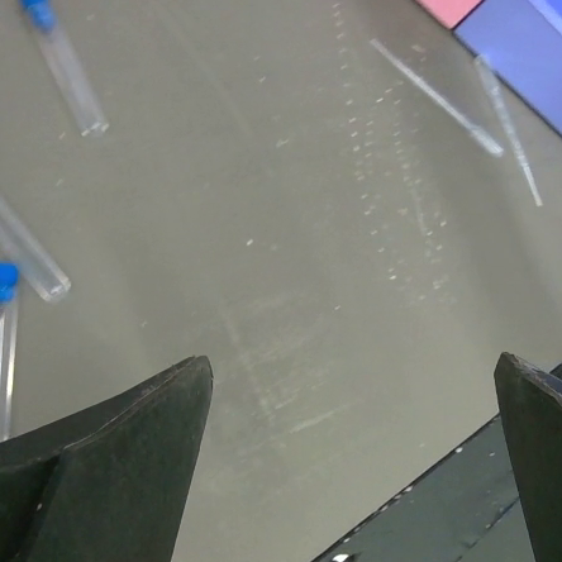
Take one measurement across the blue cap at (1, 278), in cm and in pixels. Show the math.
Real span ≈ 1.9 cm
Opposite edges: (1, 262), (1, 303)
Span in the image = 303 − 262 = 41 px
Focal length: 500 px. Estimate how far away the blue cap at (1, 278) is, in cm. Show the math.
Depth = focal length × real span ÷ span in the image = 500 × 1.9 ÷ 41 = 23.2 cm
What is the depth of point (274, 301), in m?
0.31
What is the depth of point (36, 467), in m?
0.07
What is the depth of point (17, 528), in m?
0.07
